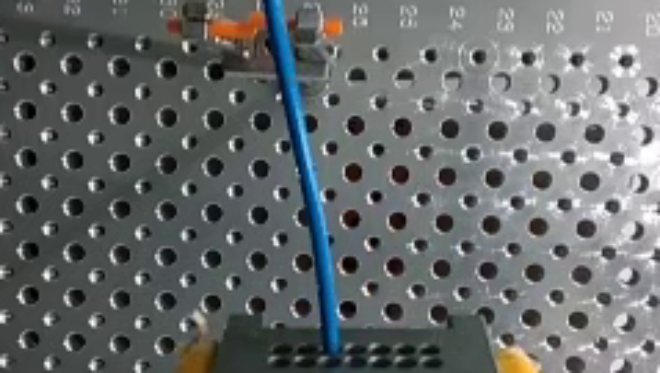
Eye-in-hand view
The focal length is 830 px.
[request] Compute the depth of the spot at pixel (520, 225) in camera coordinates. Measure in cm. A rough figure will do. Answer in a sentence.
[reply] Seen from the camera, the spot at pixel (520, 225) lies at a depth of 35 centimeters.
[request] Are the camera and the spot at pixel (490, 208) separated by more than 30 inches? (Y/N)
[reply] N
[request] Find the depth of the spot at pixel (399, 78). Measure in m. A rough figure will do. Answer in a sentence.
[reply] The camera sees the spot at pixel (399, 78) at a depth of 0.36 meters.
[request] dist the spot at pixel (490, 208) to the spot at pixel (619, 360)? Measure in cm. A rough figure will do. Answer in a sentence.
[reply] The spot at pixel (490, 208) and the spot at pixel (619, 360) sit about 9 centimeters from each other.
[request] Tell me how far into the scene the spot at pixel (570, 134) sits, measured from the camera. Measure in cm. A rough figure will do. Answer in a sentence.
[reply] The camera sees the spot at pixel (570, 134) at a depth of 35 centimeters.
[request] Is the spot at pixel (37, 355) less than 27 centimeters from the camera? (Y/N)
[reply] N
